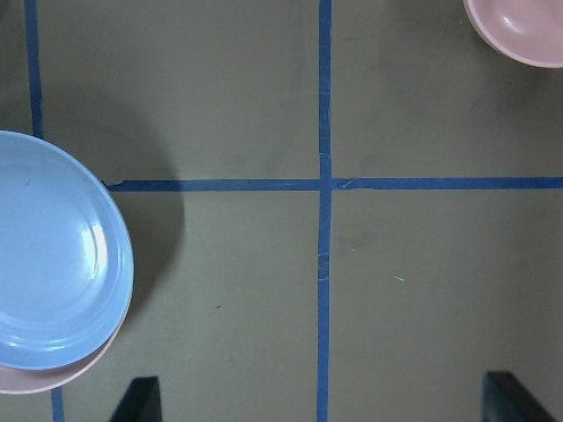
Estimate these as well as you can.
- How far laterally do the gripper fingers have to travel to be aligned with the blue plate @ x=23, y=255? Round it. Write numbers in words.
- left twenty-four centimetres
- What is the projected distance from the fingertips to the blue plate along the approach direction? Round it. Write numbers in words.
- twenty-nine centimetres
